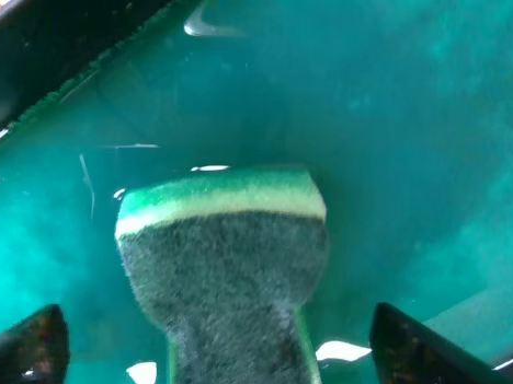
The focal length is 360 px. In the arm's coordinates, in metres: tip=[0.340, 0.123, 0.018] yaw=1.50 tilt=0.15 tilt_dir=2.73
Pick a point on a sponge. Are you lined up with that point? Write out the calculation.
Sponge: at (223, 240)
Going straight down, the gripper lands at: (216, 323)
Error right in the image: about 0.002 m
Error up in the image: about 0.026 m
Image right, in the arm's axes = (cos(yaw), sin(yaw)) = (cos(1.50), sin(1.50)) = (0.071, 0.997)
Image up, in the arm's axes = (-sin(yaw), cos(yaw)) = (-0.997, 0.071)
Move = error right * image right + error up * image up = 0.002 * (0.071, 0.997) + 0.026 * (-0.997, 0.071) = (-0.026, 0.004) m
Goal = tip + move = (0.340, 0.123) + (-0.026, 0.004) = (0.314, 0.127) m
Length of the move = sqrt((-0.026)^2 + 0.004^2) = 0.026 m
Lined up (within 0.02 m)? 0.026 >= 0.02, so no
